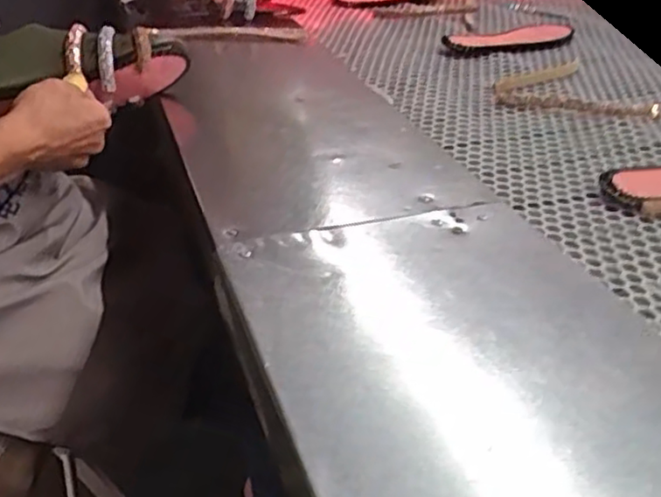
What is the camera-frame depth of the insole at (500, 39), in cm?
97.5
